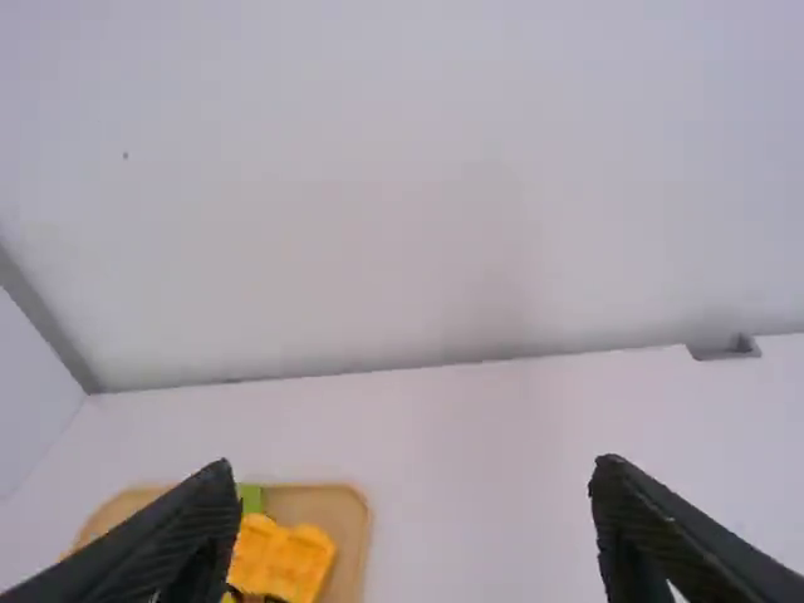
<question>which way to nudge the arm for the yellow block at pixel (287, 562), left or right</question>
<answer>Left</answer>
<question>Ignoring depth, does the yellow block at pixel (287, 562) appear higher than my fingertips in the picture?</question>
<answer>No</answer>
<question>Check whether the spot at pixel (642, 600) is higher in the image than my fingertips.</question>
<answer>No</answer>
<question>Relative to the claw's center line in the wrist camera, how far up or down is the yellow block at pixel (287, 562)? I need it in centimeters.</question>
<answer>Down by 26.6 cm</answer>
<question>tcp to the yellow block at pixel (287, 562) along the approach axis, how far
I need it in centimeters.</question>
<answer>17.8 cm</answer>
